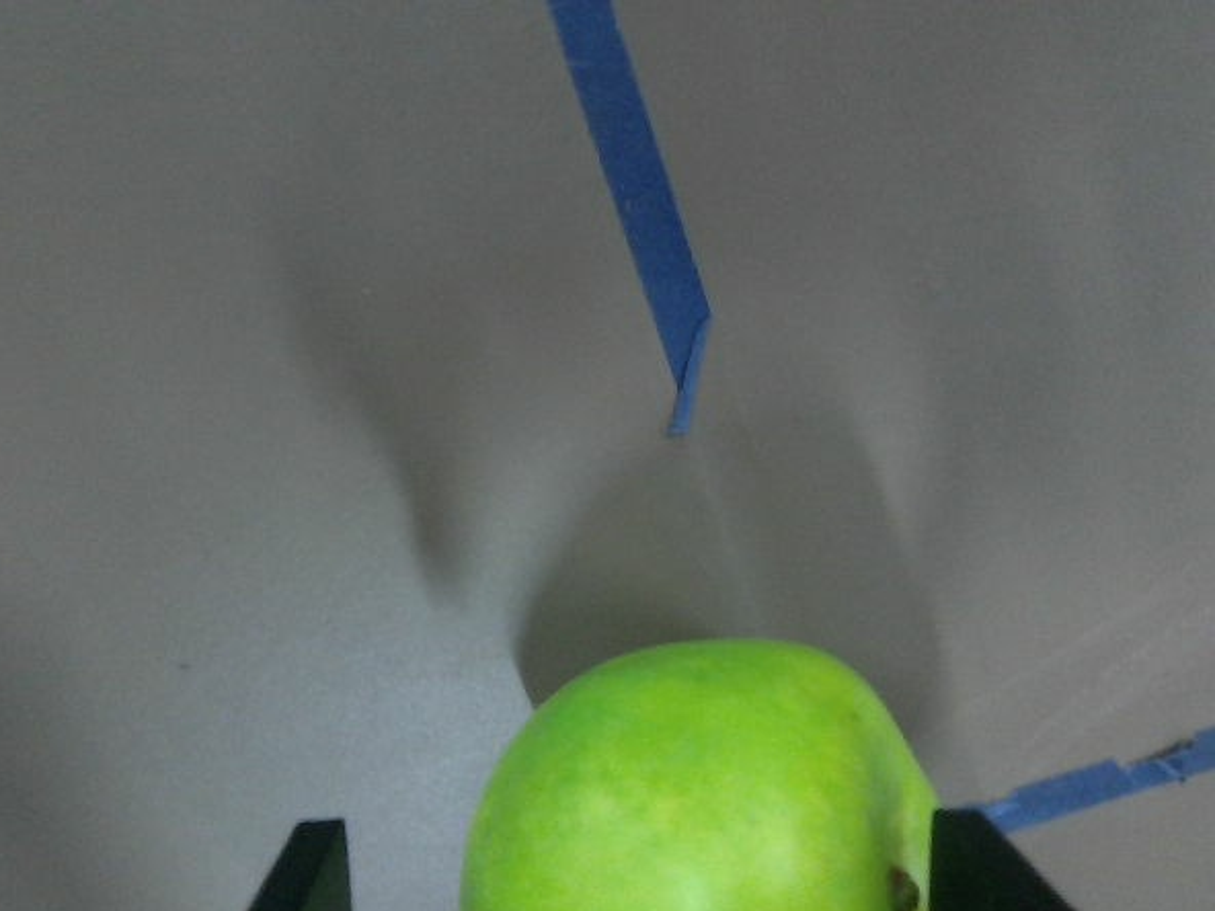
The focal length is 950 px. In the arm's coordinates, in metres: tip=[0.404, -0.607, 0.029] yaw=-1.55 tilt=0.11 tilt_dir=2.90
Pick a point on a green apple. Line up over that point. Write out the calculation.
Green apple: pixel (707, 815)
Spot straight below the gripper: (632, 836)
Offset right in the picture: about 0.008 m
Offset up in the picture: about 0.020 m
Picture right, in the arm's axes = (cos(yaw), sin(yaw)) = (cos(-1.55), sin(-1.55)) = (0.021, -1.000)
Picture up, in the arm's axes = (-sin(yaw), cos(yaw)) = (1.000, 0.021)
Move = offset right * picture right + offset up * picture up = 0.008 * (0.021, -1.000) + 0.020 * (1.000, 0.021) = (0.020, -0.008) m
Goal = tip + move = (0.404, -0.607) + (0.020, -0.008) = (0.424, -0.615) m
Distance to move = sqrt(0.020^2 + (-0.008)^2) = 0.022 m
Lined up before the move (within 0.02 m)? 0.022 >= 0.02, so no
